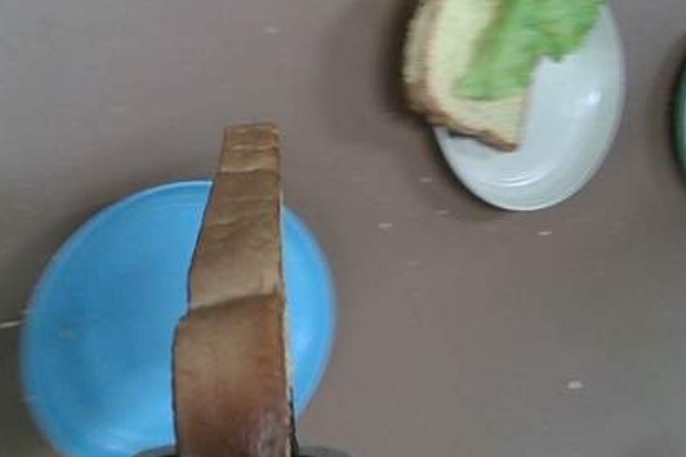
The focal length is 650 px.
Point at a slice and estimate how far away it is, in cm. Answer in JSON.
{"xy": [231, 347], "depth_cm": 9.9}
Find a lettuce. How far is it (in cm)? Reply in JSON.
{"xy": [549, 14], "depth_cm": 46.8}
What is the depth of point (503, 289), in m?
0.547
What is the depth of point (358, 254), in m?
0.481
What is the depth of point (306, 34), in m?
0.444
